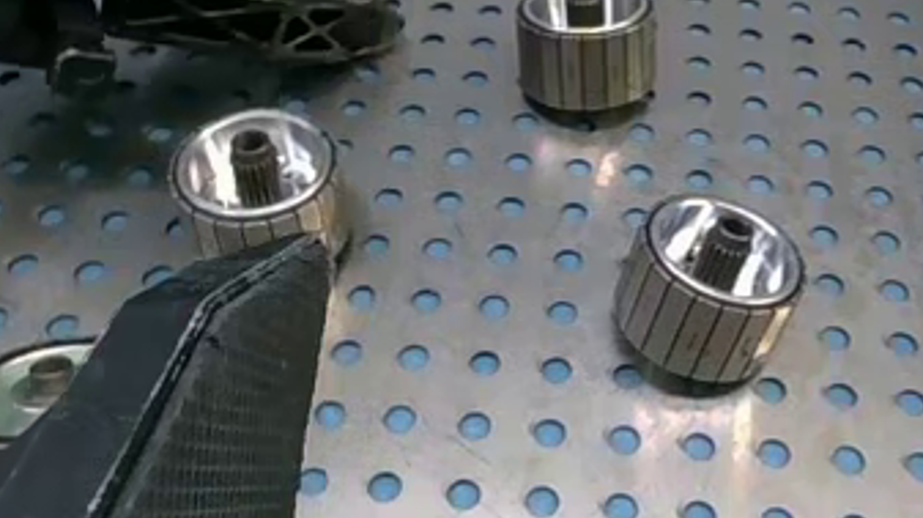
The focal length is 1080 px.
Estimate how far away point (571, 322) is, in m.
0.238
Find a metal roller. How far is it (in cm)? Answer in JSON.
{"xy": [707, 294], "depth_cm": 20.8}
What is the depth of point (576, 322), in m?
0.237
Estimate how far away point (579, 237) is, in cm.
25.4
